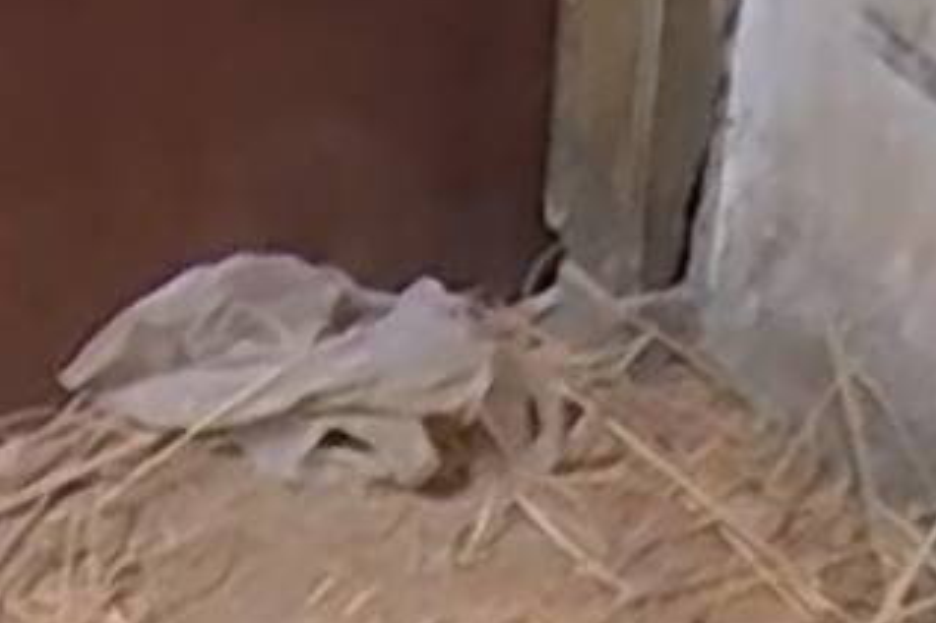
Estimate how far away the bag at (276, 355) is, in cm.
136.8
